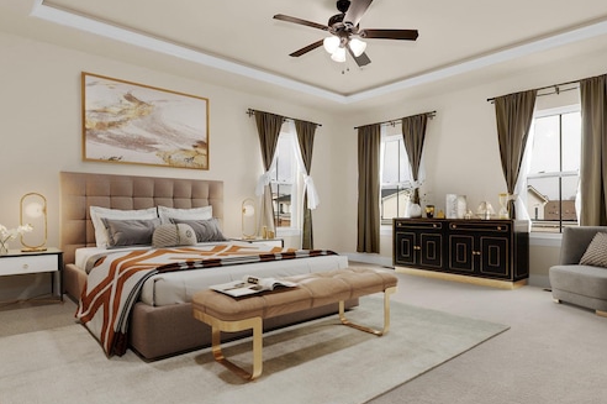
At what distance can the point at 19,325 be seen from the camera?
3.58 metres

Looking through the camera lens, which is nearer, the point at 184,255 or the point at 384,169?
the point at 184,255

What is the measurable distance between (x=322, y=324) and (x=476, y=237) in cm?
292

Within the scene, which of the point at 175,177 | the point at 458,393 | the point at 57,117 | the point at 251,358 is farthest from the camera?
the point at 175,177

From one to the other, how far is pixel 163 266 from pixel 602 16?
4.97 metres

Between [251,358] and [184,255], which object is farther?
[184,255]

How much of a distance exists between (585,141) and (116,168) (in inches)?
235

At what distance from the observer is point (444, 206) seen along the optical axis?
20.1ft

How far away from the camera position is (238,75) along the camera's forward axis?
18.5 feet

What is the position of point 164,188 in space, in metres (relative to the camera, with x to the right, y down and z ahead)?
(-1.87, -0.18, 5.45)

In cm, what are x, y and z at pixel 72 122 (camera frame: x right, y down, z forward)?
(-277, -95, 493)

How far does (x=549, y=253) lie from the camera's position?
499 cm

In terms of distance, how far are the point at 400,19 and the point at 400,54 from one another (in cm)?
98

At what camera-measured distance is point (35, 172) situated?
15.4 feet

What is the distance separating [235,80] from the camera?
5.85 m

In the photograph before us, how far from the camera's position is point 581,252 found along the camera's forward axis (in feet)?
14.0

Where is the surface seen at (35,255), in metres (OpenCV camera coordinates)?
(-2.72, 0.54, 4.17)

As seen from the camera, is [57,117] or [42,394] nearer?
[42,394]

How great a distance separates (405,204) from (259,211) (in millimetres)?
2645

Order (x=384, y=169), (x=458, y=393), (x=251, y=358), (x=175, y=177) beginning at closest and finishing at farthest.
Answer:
(x=458, y=393)
(x=251, y=358)
(x=175, y=177)
(x=384, y=169)

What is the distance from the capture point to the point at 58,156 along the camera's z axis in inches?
190

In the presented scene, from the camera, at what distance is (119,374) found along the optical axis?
8.16 ft

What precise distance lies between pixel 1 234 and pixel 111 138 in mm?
1644
